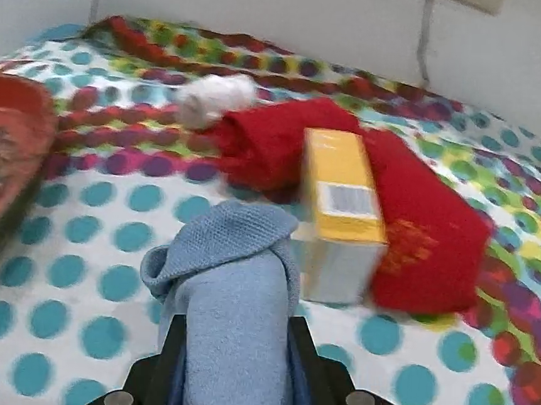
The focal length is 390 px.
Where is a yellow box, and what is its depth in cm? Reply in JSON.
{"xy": [346, 243], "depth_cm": 16.3}
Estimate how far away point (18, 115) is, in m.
0.329
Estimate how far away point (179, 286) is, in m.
0.114
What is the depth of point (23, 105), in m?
0.324
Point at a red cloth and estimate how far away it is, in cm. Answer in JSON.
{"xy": [259, 141], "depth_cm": 21.8}
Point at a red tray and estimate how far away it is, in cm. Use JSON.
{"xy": [11, 107], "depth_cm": 33.7}
